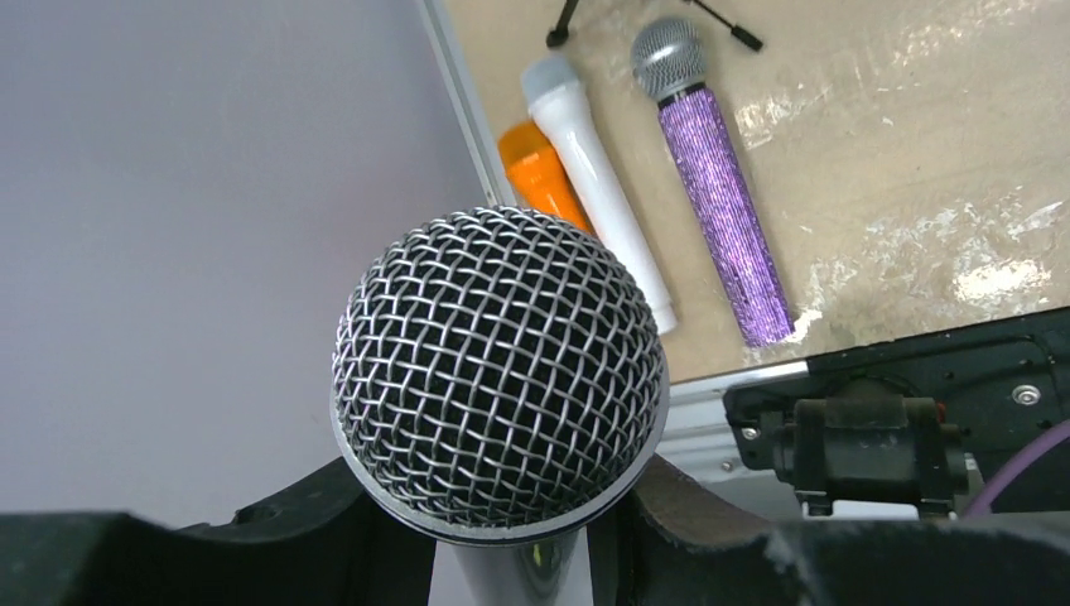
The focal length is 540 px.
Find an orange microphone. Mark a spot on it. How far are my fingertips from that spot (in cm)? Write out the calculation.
Where the fingertips would meet: pixel (514, 396), depth: about 14.8 cm
Orange microphone: pixel (525, 150), depth: about 42.9 cm
Forward = object depth - fingertip depth = 42.9 - 14.8 = 28.1 cm
Right of the fingertips: about -0.6 cm
Down from the fingertips: about -14.8 cm
Distance = sqrt(forward^2 + right^2 + down^2) = sqrt(28.1^2 + (-0.6)^2 + (-14.8)^2) = 31.8 cm
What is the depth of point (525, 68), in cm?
46.3
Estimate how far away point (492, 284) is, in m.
0.078
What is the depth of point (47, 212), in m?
0.264
